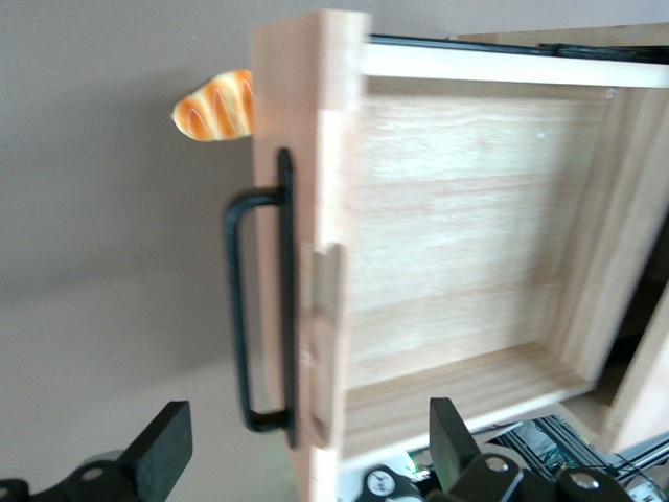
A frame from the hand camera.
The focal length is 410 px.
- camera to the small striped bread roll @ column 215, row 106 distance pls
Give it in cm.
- 39.1 cm
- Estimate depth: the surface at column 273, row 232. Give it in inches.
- 9.2 in
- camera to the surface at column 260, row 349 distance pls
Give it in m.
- 0.570 m
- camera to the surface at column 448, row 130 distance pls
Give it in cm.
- 29.6 cm
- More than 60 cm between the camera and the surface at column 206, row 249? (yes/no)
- No
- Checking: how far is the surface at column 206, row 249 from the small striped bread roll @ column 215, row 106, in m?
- 0.170 m
